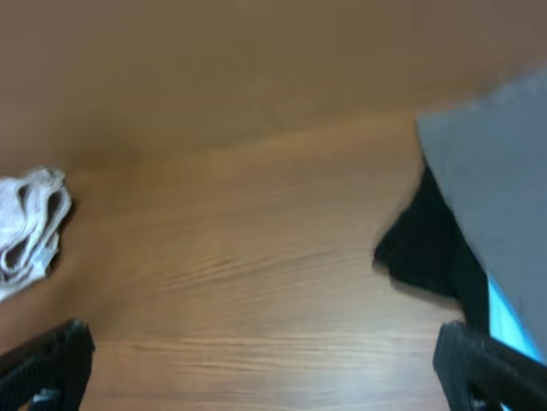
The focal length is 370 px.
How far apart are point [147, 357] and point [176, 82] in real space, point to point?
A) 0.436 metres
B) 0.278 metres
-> A)
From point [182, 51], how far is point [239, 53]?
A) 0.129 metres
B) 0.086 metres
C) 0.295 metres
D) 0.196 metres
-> B)
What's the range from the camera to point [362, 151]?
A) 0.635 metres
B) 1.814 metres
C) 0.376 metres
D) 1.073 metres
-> A)
